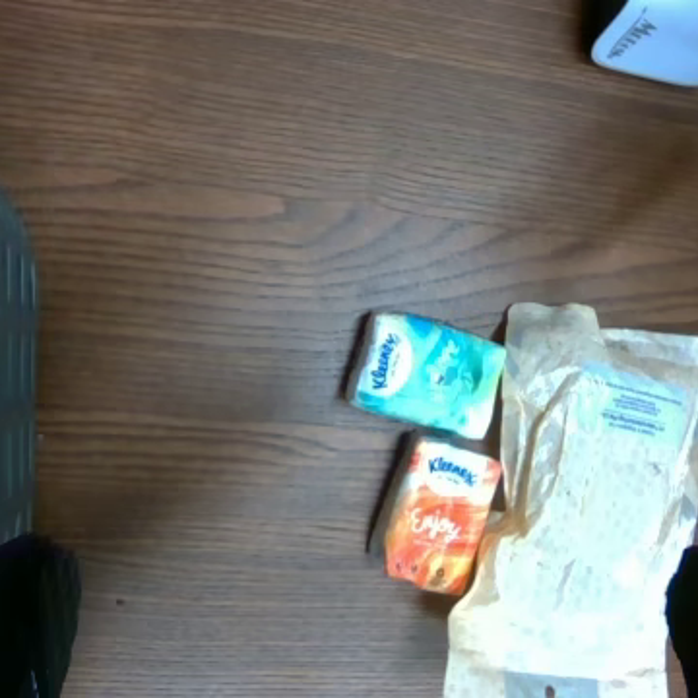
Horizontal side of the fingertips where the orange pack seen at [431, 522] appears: right
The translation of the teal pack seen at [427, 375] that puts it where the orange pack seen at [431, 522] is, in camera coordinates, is 0.2 centimetres to the right, 7.8 centimetres down and 0.4 centimetres forward.
